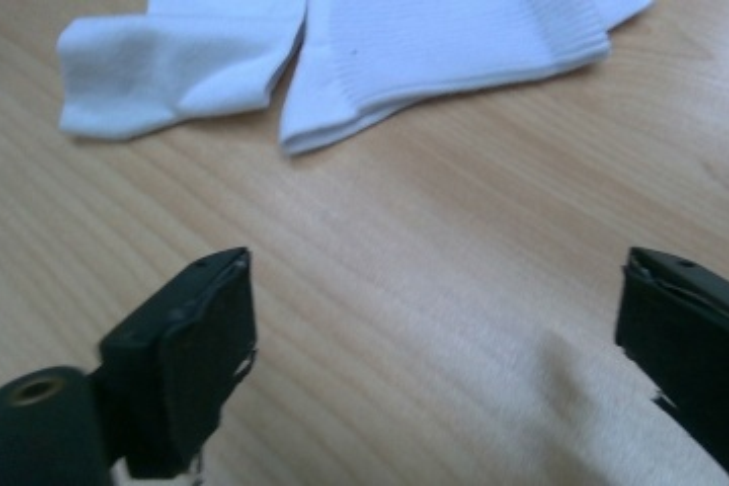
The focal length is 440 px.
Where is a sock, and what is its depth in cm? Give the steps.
Pixel: (181, 63)
Edge pixels: (63, 73), (285, 62)
Size in pixels = sqrt((285 - 63)^2 + (73 - 62)^2) = 222 px
Actual size: about 8.6 cm
Depth = focal length * actual size / size in pixels = 440 * 8.6 / 222 = 17.0 cm
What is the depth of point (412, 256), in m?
0.148
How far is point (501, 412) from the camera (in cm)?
12.5
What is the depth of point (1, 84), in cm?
20.9
